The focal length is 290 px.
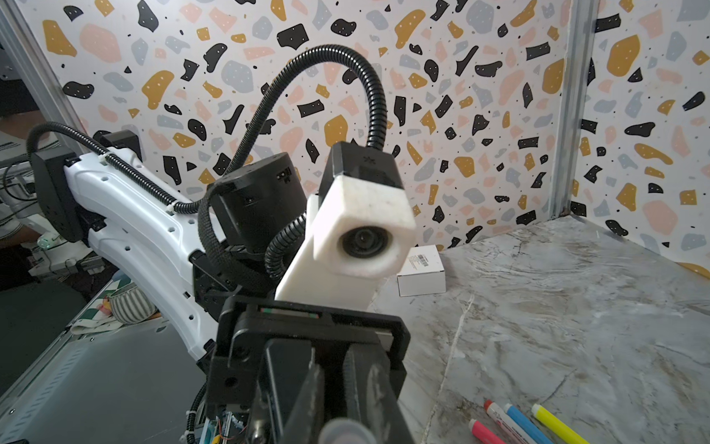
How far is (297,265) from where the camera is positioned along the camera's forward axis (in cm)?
13.4

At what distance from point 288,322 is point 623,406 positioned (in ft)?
1.485

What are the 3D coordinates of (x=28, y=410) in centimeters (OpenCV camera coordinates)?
(-59.5, 32.0, 50.2)

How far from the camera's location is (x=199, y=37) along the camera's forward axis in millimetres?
508

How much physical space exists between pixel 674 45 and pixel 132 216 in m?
0.817

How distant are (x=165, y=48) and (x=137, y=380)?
56.9 cm

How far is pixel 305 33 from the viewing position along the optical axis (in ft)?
1.772

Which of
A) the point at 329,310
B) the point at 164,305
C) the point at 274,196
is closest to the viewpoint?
the point at 329,310

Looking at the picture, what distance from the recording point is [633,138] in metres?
0.575

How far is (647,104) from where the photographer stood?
1.772 ft

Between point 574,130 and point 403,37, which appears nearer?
point 403,37

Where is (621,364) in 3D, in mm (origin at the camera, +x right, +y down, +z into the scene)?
(359, 180, 401)

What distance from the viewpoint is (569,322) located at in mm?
468

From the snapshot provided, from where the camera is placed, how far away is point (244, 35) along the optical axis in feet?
1.712

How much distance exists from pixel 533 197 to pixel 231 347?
2.709 ft

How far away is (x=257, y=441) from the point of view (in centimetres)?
12.8

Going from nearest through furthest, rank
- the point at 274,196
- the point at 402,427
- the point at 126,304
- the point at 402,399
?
the point at 402,427 < the point at 274,196 < the point at 402,399 < the point at 126,304

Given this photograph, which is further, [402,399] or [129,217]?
[402,399]

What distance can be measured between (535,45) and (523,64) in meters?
0.038

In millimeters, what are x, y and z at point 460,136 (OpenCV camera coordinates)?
(243, -185, 668)

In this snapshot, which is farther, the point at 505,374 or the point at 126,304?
the point at 126,304

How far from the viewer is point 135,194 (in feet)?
0.897

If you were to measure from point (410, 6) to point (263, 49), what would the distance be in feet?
0.974
